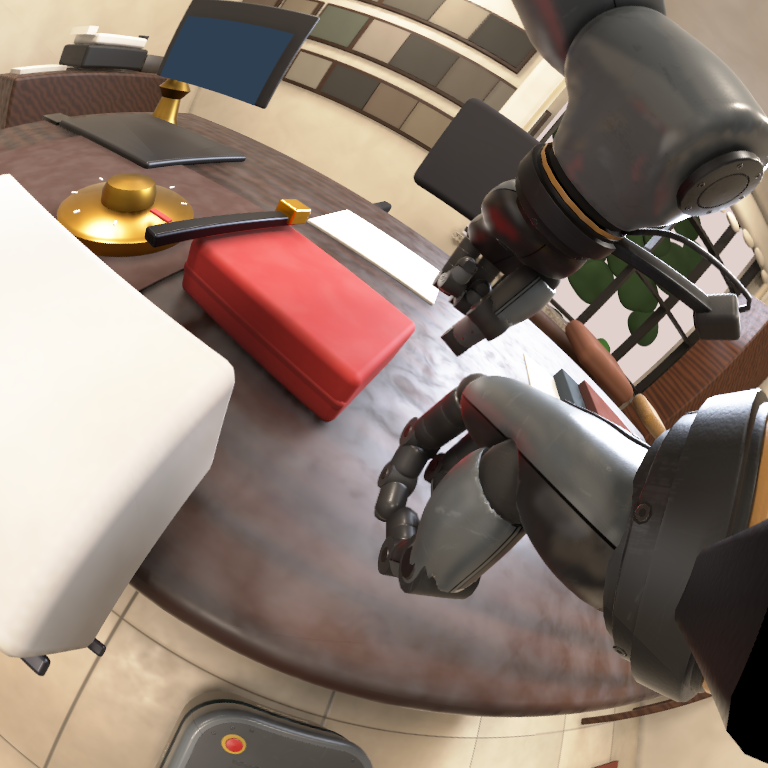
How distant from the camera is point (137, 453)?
0.07 meters

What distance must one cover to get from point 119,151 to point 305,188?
0.43m

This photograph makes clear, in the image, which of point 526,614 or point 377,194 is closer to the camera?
point 526,614

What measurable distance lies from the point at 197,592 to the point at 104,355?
138 millimetres

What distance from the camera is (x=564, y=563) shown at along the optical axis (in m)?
0.05

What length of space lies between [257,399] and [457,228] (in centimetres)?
264.2

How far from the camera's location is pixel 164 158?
39.2 centimetres

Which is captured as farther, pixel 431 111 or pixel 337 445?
pixel 431 111

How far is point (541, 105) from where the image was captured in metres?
1.50

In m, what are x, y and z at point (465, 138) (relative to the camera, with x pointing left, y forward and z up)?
(-0.352, 1.113, 1.059)

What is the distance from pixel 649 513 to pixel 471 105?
159.0 cm

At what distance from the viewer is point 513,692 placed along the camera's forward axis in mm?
171

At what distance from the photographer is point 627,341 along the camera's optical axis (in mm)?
2533

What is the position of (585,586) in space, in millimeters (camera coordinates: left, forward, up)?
(-42, 50, -42)

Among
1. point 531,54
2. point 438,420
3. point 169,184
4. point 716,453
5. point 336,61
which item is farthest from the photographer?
point 336,61

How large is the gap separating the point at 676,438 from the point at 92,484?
0.413 feet

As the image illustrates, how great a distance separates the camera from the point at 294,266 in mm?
284

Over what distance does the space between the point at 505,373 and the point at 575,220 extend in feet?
1.50

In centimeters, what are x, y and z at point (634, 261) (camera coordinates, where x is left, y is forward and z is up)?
(-11.9, 11.7, 5.8)

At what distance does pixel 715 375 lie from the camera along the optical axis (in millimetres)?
1556

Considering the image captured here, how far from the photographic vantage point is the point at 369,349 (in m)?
0.26

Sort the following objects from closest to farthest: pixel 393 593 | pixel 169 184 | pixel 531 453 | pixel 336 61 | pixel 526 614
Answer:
pixel 531 453, pixel 393 593, pixel 526 614, pixel 169 184, pixel 336 61
